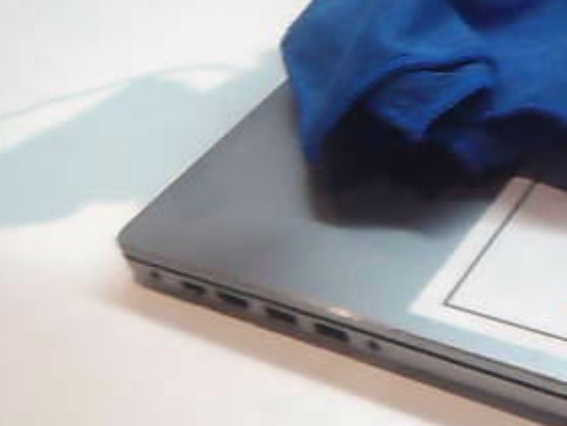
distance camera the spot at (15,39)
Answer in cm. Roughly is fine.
about 63 cm

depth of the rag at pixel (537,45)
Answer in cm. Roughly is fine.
about 37 cm

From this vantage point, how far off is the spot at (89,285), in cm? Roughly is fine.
about 37 cm

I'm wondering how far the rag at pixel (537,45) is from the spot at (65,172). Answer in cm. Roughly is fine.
about 23 cm

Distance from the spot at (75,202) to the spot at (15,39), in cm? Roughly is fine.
about 25 cm

